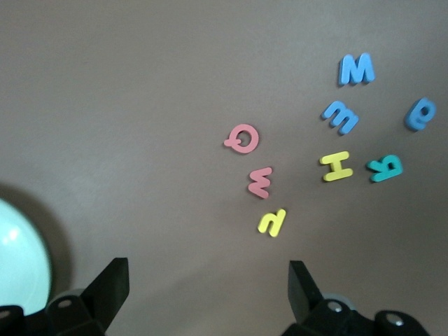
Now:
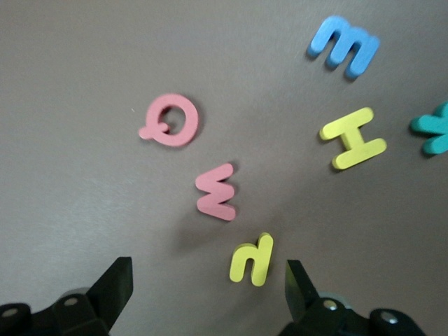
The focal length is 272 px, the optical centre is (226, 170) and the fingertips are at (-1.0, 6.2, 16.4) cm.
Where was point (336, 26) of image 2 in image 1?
[338, 106]
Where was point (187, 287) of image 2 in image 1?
[233, 231]
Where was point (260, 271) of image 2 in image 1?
[275, 228]
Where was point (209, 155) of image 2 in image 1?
[259, 161]
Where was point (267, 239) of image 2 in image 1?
[282, 212]
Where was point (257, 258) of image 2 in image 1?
[275, 221]
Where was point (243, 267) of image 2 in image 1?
[267, 224]
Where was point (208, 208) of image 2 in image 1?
[254, 190]
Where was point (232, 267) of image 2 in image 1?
[260, 224]
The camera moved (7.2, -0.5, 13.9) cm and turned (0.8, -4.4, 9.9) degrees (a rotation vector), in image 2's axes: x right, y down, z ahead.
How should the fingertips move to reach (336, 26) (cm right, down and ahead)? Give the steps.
Same point in image 1: (338, 106)
Lens distortion: small
Without the rotation = (338, 106) rotated by (-0.8, 4.4, -9.9) degrees = (350, 87)
Parallax in y = 87 - 26 = 61 px
Pixels from centre = 87 - 170 = -83 px
Depth = (focal length * move down - pixels from centre * move ahead) / parallax = (272 * (-0.5) - (-83) * 13.9) / 61 = (-136 - (-1153.7)) / 61 = 1017.7 / 61 = 16.7 cm
Right of the camera = (x - centre x) * depth / focal length = (336 - 226) * 16.7 / 272 = 6.8 cm
Down from the camera = (y - centre y) * depth / focal length = (26 - 170) * 16.7 / 272 = -8.8 cm
Offset = (right, down, depth) - fingertips = (6.8, -8.8, 16.7) - (-1.0, 6.2, 16.4) = (7.8, -15.0, 0.3) cm
Would the fingertips close on that exact spot? no
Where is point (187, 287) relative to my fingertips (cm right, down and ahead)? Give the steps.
Same point in image 1: (233, 231)
Lens distortion: small
Without the rotation = (233, 231) rotated by (-0.8, 4.4, -9.9) degrees = (265, 231)
Parallax in x = 265 - 187 = 78 px
Pixels from centre = 265 - 226 = 39 px
Depth = (focal length * move right - pixels from centre * move ahead) / parallax = (272 * 7.2 - 39 * 13.9) / 78 = (1958.4 - 542.1) / 78 = 1416.3 / 78 = 18.2 cm
Right of the camera = (x - centre x) * depth / focal length = (187 - 226) * 18.2 / 272 = -2.6 cm
Down from the camera = (y - centre y) * depth / focal length = (287 - 170) * 18.2 / 272 = 7.8 cm
Offset = (right, down, depth) - fingertips = (-2.6, 7.8, 18.2) - (-1.0, 6.2, 16.4) = (-1.6, 1.6, 1.8) cm
Would the fingertips close on that exact spot? no
